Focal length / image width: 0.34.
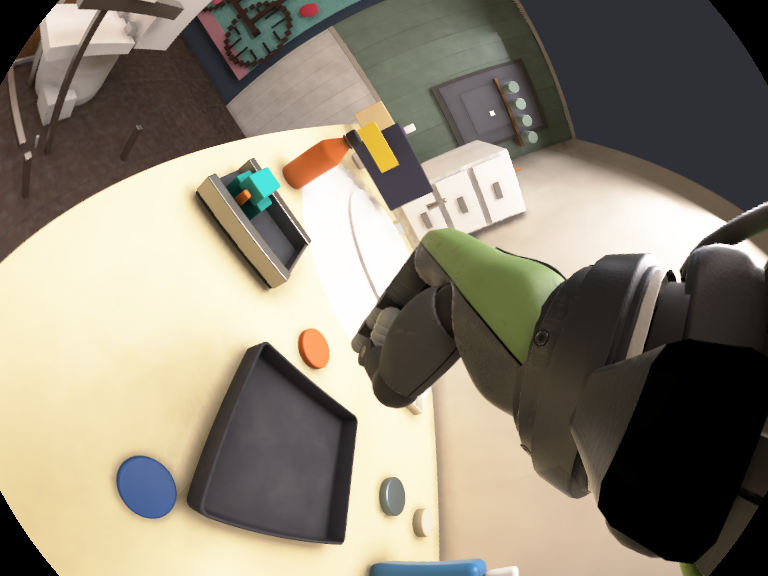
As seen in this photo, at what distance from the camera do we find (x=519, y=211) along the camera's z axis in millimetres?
1093

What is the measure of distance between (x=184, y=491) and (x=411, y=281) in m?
0.217

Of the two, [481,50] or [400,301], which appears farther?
[481,50]

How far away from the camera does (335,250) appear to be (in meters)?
0.452

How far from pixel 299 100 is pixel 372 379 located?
2.176 meters

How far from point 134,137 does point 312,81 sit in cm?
135.0

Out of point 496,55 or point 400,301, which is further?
point 496,55

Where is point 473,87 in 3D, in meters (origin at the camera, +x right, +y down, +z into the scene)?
(0.650, -1.456, 1.432)

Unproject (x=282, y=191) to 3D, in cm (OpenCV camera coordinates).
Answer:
(-16.3, -15.5, 37.9)

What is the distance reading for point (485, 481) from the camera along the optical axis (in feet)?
1.422

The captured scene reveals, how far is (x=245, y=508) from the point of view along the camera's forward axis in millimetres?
135

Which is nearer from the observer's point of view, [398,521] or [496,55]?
[398,521]

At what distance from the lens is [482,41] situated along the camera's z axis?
1.218 metres

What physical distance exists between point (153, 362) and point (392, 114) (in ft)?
6.675

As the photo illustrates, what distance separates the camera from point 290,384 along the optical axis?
25.1 cm

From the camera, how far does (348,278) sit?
45.4cm

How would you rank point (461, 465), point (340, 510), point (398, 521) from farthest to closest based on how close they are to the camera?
point (461, 465), point (398, 521), point (340, 510)

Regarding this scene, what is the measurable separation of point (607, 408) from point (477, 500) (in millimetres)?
620

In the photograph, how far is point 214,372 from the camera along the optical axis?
179mm

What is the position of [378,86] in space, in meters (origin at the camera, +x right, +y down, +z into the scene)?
(-0.040, -1.471, 1.516)

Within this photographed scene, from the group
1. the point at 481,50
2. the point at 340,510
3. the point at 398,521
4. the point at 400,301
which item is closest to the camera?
the point at 400,301

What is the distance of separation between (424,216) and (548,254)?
22.07 inches

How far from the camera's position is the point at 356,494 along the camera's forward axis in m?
0.258
